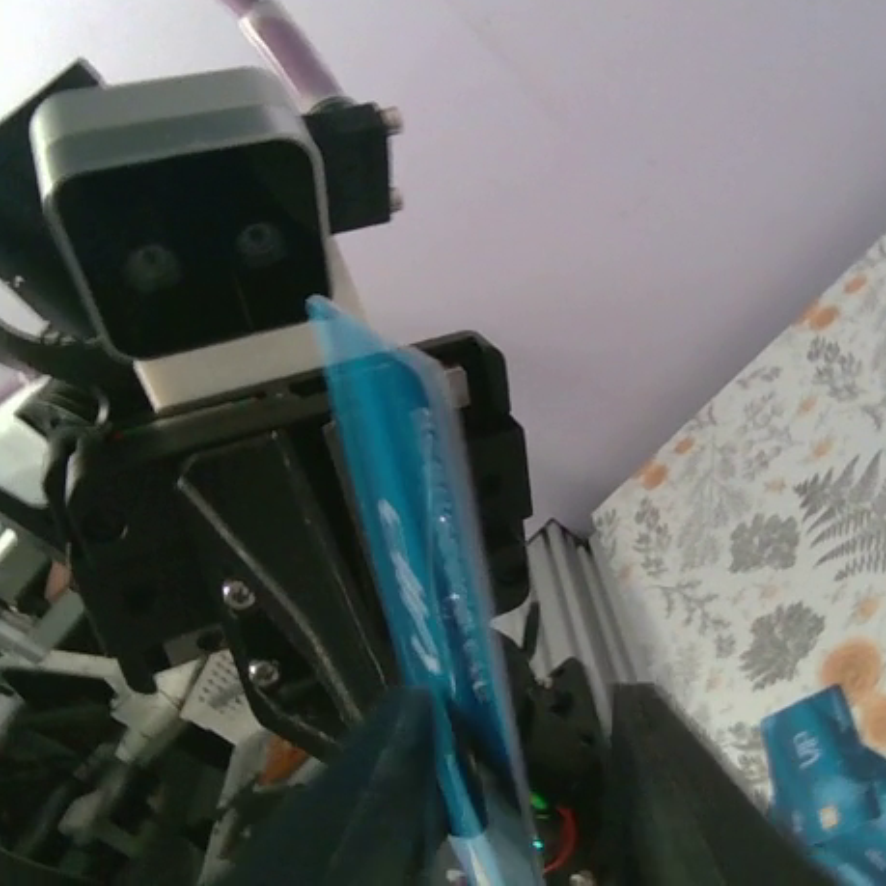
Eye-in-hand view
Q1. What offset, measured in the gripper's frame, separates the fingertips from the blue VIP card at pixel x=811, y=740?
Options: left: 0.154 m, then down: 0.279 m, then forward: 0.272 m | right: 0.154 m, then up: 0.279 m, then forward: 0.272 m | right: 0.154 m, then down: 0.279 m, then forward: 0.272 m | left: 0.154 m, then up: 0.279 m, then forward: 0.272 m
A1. right: 0.154 m, then down: 0.279 m, then forward: 0.272 m

